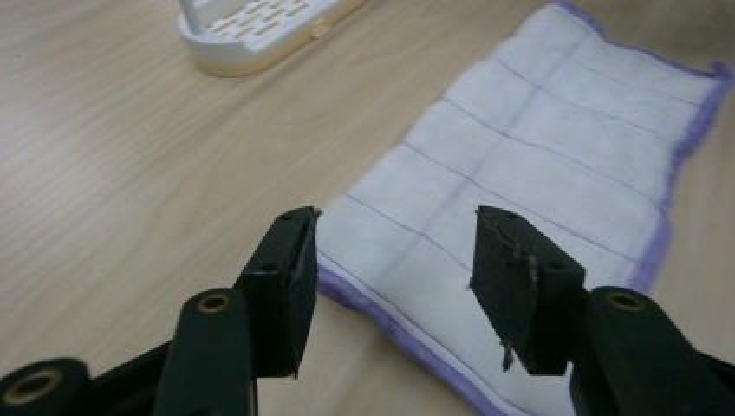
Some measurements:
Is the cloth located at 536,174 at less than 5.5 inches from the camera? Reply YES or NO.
NO
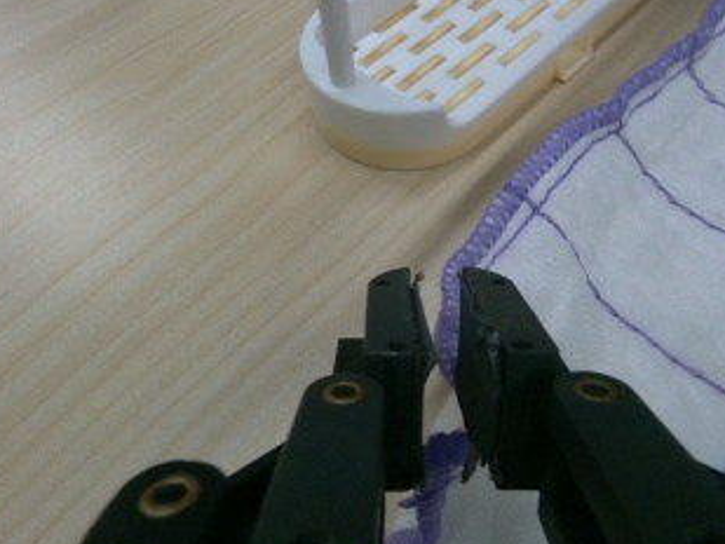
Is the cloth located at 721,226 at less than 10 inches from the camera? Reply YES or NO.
YES
